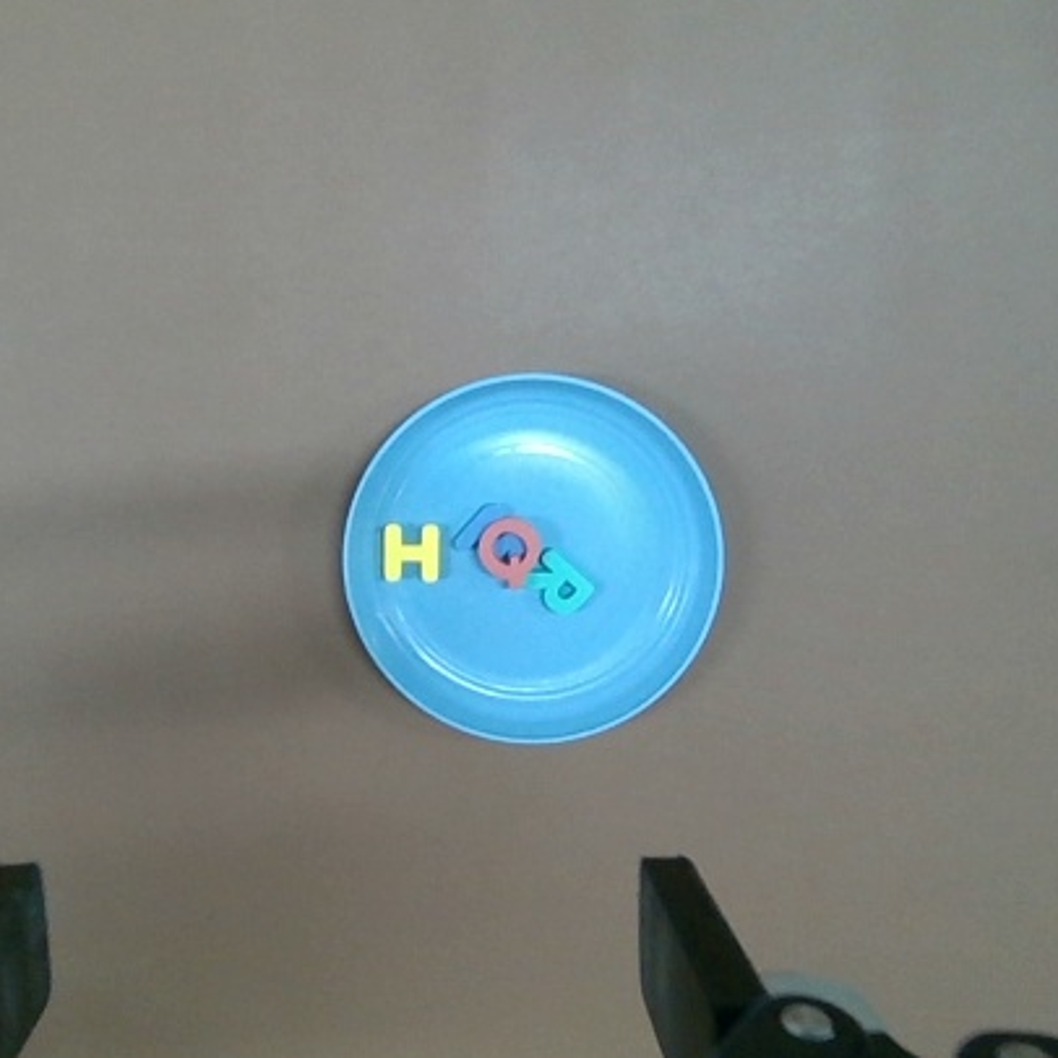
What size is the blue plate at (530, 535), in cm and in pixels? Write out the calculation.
Real span ≈ 19.7 cm
Edges: (345, 558), (723, 558)
Apparent span = 723 - 345 = 378 px
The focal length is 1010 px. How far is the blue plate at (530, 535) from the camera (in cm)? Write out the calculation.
Distance = focal length * real span / apparent span = 1010 * 19.7 / 378 = 52.6 cm
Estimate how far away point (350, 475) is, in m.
0.55
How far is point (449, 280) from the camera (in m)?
0.53
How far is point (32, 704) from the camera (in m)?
0.58
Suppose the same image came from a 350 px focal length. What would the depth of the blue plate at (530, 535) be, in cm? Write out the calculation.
Distance = focal length * real span / apparent span = 350 * 19.7 / 378 = 18.2 cm
